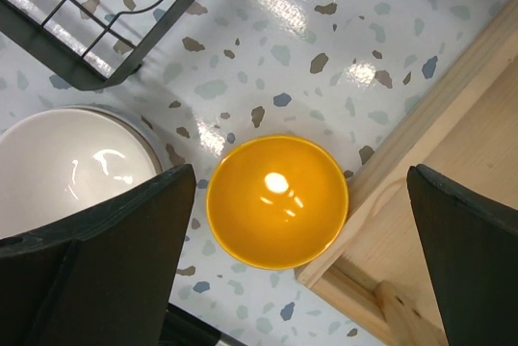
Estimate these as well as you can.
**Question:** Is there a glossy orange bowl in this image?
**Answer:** Yes.

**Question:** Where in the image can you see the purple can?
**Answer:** Not in the image.

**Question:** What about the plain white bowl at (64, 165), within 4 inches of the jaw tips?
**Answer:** No.

